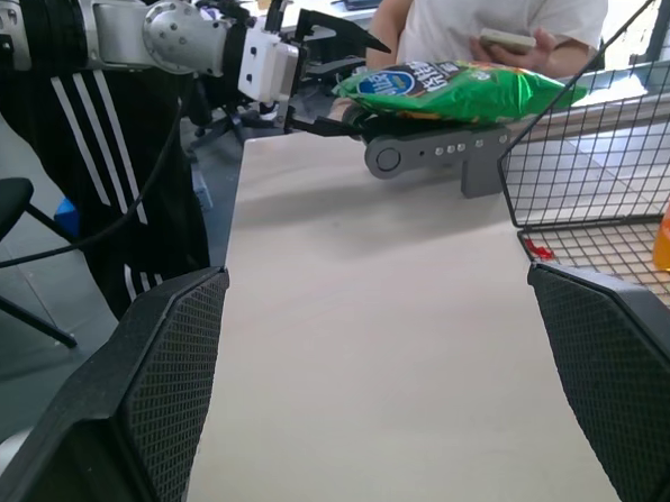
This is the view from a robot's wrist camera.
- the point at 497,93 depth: 0.370 m
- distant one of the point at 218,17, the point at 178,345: the point at 218,17
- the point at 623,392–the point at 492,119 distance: 0.363 m
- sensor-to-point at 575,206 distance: 0.401 m
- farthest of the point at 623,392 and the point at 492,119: the point at 492,119
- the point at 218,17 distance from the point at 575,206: 0.353 m
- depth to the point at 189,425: 0.073 m
